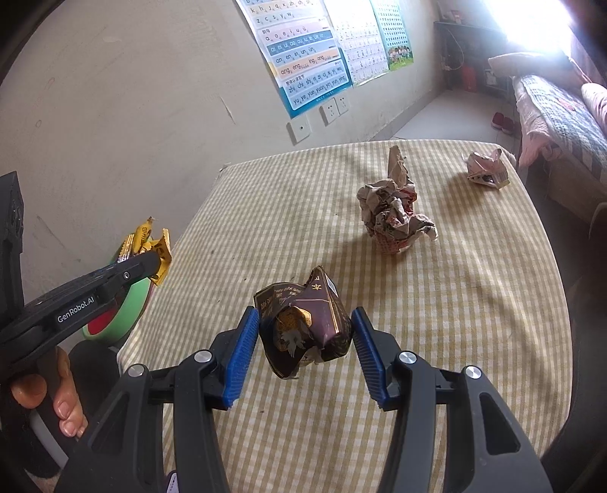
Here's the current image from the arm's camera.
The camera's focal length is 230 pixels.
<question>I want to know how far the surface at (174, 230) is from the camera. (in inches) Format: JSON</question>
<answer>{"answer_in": 24.0}</answer>
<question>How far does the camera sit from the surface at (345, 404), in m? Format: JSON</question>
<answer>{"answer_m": 0.153}</answer>
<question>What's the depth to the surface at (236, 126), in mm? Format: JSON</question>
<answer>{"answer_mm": 601}</answer>
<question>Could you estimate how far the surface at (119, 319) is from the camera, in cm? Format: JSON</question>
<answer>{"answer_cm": 26.5}</answer>
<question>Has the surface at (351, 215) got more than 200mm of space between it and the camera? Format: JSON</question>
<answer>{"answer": true}</answer>
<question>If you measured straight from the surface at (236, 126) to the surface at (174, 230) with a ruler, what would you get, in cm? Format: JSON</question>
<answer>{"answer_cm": 36.0}</answer>
